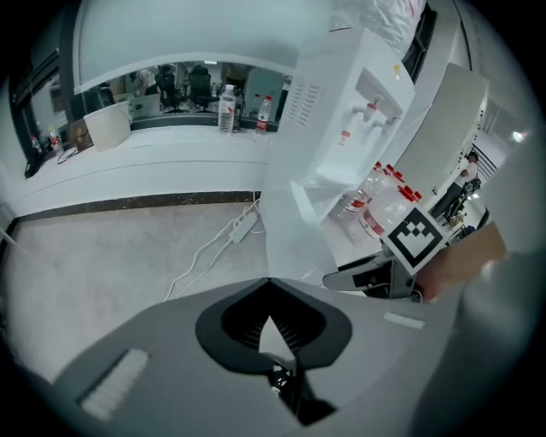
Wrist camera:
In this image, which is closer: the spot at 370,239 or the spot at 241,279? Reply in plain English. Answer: It looks like the spot at 241,279 is nearer.
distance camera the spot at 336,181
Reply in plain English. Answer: I'd say 36.3 centimeters.
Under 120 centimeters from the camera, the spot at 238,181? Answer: Yes
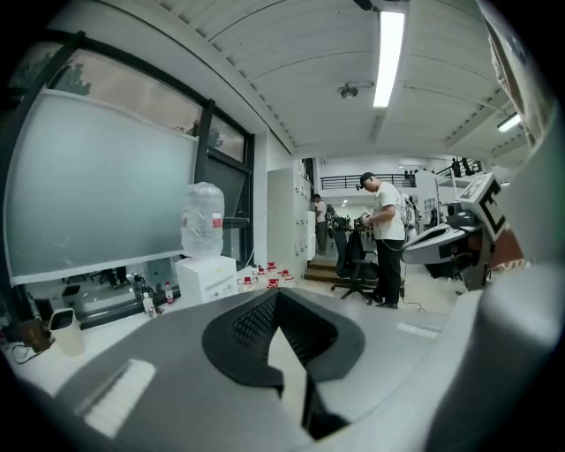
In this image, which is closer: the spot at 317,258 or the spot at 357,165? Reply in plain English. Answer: It looks like the spot at 317,258 is nearer.
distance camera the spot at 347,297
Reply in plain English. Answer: I'd say 160.1 centimeters.
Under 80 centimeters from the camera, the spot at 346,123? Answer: No
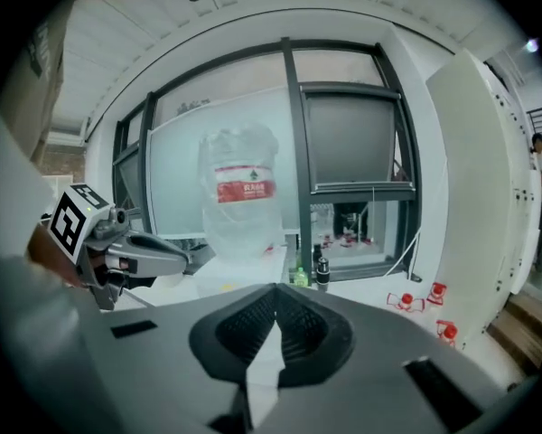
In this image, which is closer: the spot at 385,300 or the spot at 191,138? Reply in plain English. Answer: It looks like the spot at 385,300 is nearer.
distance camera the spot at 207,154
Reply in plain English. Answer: I'd say 36.3 centimeters.
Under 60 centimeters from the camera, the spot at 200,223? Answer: No
